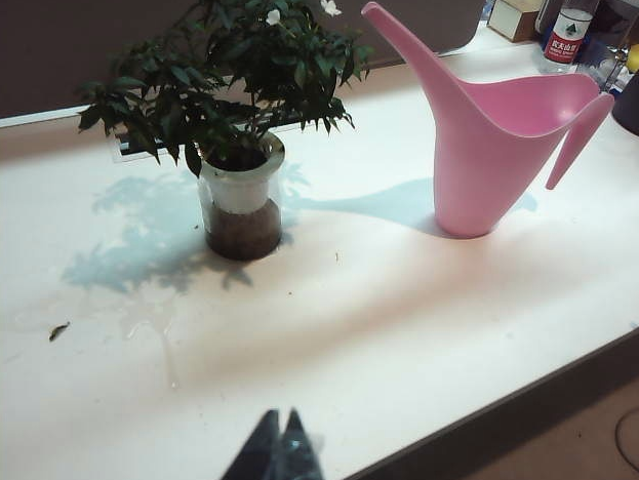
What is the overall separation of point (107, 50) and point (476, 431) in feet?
3.791

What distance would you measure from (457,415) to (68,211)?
1.857 ft

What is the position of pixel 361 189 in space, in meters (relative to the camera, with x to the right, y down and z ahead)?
(0.066, -0.080, 0.730)

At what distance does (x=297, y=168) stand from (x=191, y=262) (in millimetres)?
247

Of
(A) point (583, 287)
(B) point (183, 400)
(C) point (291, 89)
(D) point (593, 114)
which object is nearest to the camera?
(C) point (291, 89)

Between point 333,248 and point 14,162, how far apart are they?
0.508 m

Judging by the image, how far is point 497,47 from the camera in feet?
3.747

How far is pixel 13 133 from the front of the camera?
30.37 inches

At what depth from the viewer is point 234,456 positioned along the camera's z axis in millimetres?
441

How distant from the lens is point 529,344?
549 mm

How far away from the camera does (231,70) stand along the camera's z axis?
0.438 meters

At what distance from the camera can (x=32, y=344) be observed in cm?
51.0

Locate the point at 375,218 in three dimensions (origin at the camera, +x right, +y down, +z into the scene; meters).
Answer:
(0.083, -0.031, 0.684)

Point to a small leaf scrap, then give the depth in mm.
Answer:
[57, 329], 525 mm

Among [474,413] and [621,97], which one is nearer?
[474,413]

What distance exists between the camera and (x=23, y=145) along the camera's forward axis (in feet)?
2.464

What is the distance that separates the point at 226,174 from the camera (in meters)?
0.513

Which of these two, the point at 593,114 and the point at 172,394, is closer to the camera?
the point at 172,394
